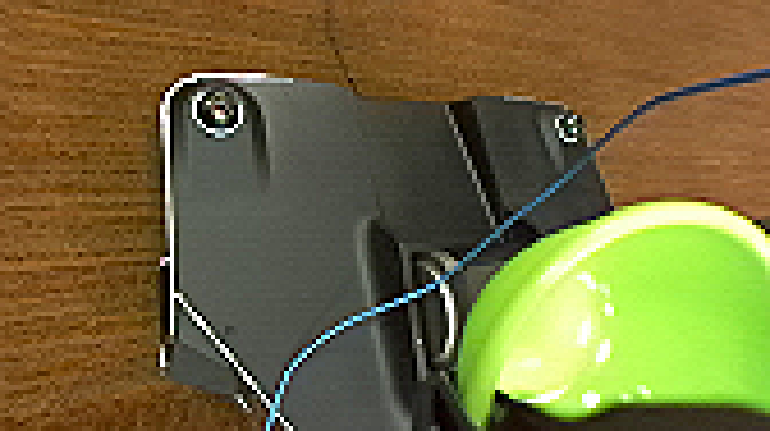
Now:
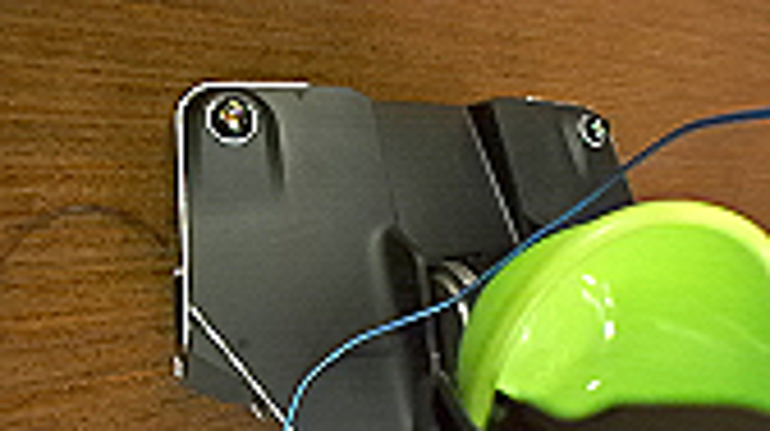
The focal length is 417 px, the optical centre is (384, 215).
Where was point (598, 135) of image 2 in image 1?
[573, 131]
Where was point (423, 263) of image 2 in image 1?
[407, 250]
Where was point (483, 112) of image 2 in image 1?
[464, 111]
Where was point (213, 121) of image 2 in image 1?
[199, 112]
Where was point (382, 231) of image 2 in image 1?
[368, 221]
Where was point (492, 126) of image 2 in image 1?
[474, 125]
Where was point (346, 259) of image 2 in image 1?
[331, 248]
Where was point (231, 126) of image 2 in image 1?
[217, 117]
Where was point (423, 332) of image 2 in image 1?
[408, 319]
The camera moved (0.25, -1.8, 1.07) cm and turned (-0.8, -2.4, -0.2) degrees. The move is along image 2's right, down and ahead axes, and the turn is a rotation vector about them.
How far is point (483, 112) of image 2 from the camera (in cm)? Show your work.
Match in image 1: (464, 111)
Lens distortion: small
With the camera's turn undone = (464, 111) rotated by (0.8, 2.4, 0.2) degrees = (483, 104)
Parallax in y = 104 - 112 = -8 px, too small to triangulate
Estimated depth ≈ 64.0 cm
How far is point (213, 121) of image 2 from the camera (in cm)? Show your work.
Match in image 1: (199, 112)
Lens distortion: small
With the camera's turn undone = (199, 112) rotated by (0.8, 2.4, 0.2) degrees = (219, 107)
Parallax in y = 107 - 121 = -14 px
Pixels from centre = 107 - 215 = -108 px
Depth = (focal length * move down - pixels from centre * move ahead) / parallax = (417 * (-1.8) - (-108) * 1.07) / (-14) = (-750.6 - (-115.56)) / (-14) = -635.04 / (-14) = 45.4 cm
